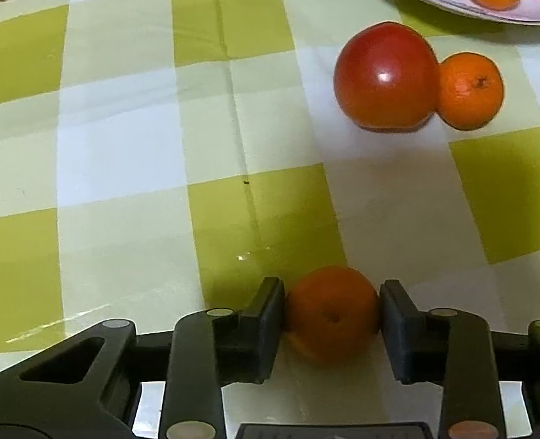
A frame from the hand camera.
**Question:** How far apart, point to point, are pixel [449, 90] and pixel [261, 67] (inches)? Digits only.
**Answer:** 3.2

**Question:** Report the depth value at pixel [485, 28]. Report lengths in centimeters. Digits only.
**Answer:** 21.1

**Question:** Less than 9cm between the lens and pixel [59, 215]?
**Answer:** No.

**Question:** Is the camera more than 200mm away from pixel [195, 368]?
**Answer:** No.

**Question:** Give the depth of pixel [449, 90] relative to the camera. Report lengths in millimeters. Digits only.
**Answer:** 178

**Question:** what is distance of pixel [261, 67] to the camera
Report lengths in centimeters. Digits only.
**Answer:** 20.5

